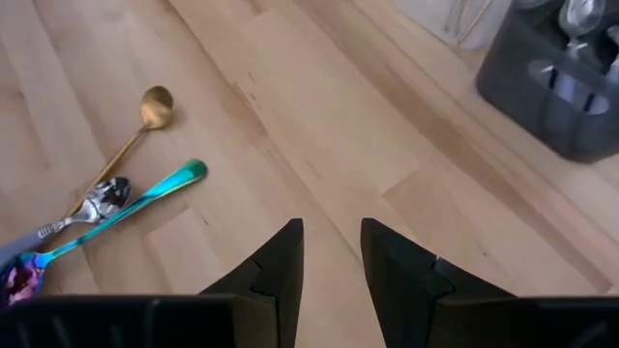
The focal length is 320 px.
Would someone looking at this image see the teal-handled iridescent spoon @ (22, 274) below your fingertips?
Yes

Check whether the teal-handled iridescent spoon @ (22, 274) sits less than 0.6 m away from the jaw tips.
Yes

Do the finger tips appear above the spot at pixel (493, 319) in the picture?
Yes

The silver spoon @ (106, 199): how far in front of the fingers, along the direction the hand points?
0.140 m

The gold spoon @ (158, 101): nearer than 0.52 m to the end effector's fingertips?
Yes

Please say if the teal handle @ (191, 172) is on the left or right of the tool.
Left

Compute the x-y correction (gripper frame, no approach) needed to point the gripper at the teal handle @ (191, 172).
Left by 0.110 m / down by 0.036 m

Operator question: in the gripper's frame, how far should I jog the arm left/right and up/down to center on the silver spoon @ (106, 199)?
Left by 0.178 m / down by 0.054 m

